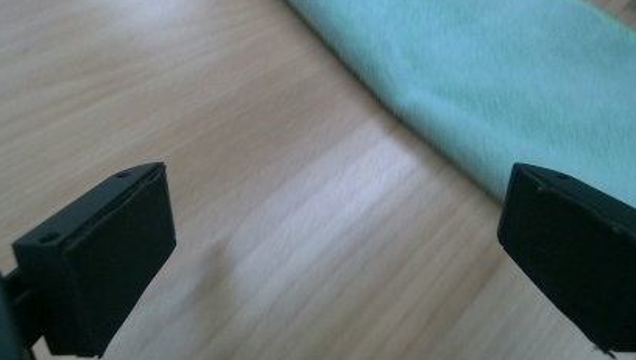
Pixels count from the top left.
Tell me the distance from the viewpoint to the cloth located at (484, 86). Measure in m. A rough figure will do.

It's roughly 0.15 m from the lens.

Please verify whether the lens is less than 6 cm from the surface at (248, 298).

Nope

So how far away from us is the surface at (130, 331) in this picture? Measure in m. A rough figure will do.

0.11 m from the camera.

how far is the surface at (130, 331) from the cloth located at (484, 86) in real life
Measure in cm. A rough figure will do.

Best guess: 17 cm.

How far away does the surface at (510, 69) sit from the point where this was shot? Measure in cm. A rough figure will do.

About 16 cm.

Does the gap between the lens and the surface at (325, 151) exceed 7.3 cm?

Yep

